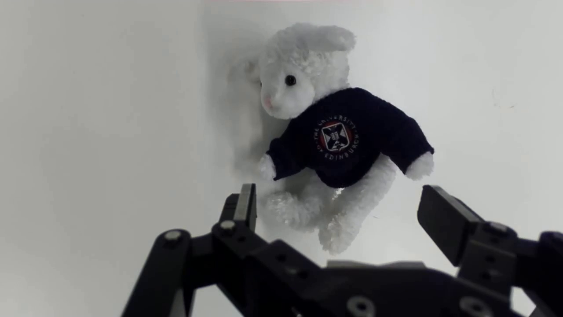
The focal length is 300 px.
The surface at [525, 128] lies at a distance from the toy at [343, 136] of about 40.5 cm.
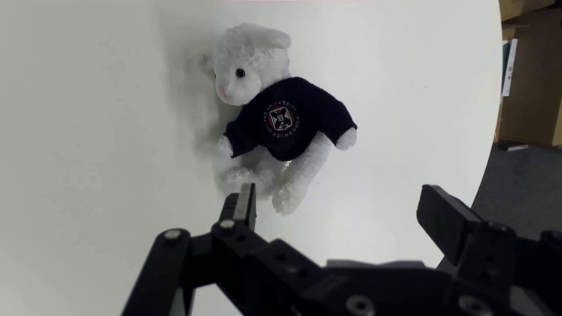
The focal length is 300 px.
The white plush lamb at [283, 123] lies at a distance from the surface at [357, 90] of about 21.5 cm.
